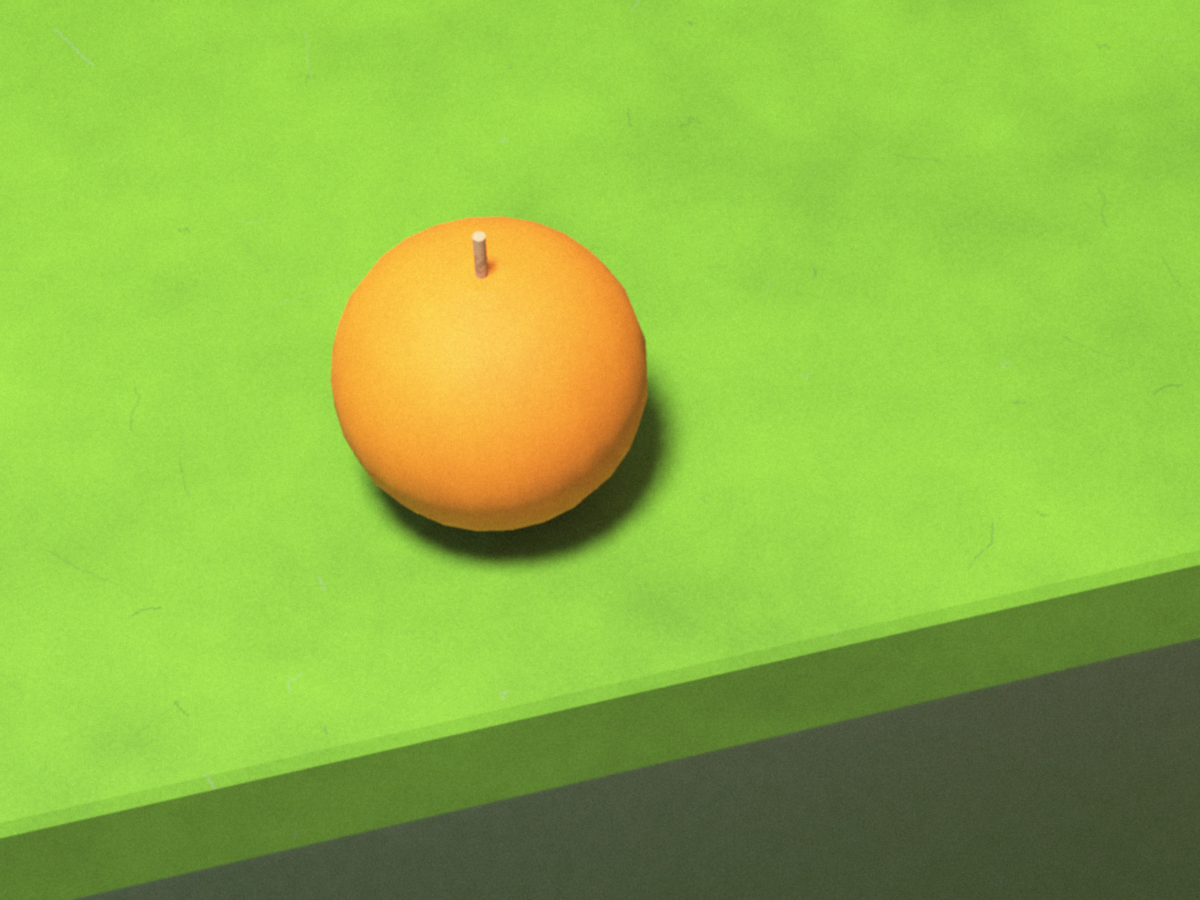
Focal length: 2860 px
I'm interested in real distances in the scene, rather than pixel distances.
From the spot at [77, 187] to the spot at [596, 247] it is 11.6 centimeters.
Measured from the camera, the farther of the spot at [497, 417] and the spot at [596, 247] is the spot at [596, 247].
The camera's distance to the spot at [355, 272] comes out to 60.9 centimeters.
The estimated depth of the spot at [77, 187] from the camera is 62.7 centimeters.
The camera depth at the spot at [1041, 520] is 56.3 centimeters.
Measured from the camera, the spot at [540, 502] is 53.8 centimeters away.
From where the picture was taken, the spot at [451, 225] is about 54.5 centimeters away.
